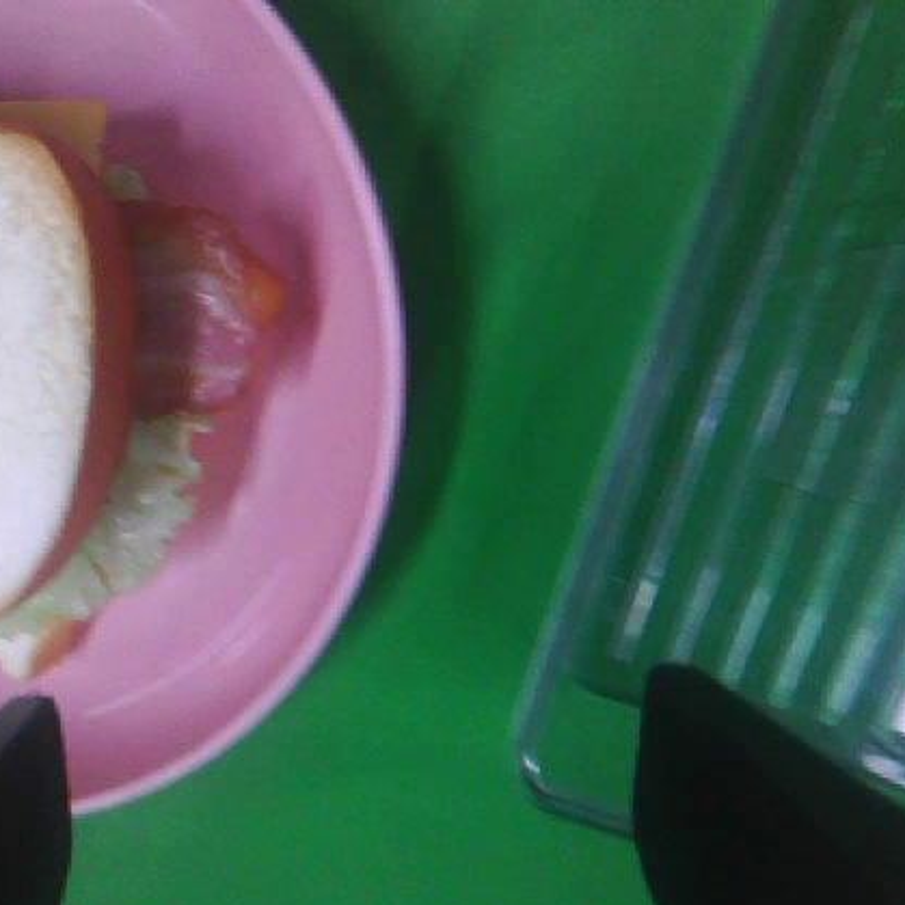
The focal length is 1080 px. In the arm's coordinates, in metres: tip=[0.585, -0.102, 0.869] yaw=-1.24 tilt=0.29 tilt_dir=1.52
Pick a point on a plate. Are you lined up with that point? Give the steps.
Plate: at (227, 117)
Where the gripper would land: (469, 480)
Gap right in the image ≈ -0.055 m
Gap up in the image ≈ 0.076 m
Image right, in the arm's axes = (cos(yaw), sin(yaw)) = (cos(-1.24), sin(-1.24)) = (0.325, -0.946)
Image up, in the arm's axes = (-sin(yaw), cos(yaw)) = (0.946, 0.325)
Move = gap right × image right + gap up × image up = -0.055 × (0.325, -0.946) + 0.076 × (0.946, 0.325) = (0.054, 0.077) m
New position = tip + move = (0.585, -0.102) + (0.054, 0.077) = (0.639, -0.025) m
Distance to move = √(0.054² + 0.077²) = 0.094 m
Lined up (within 0.02 m)? 0.094 ≥ 0.02, so no
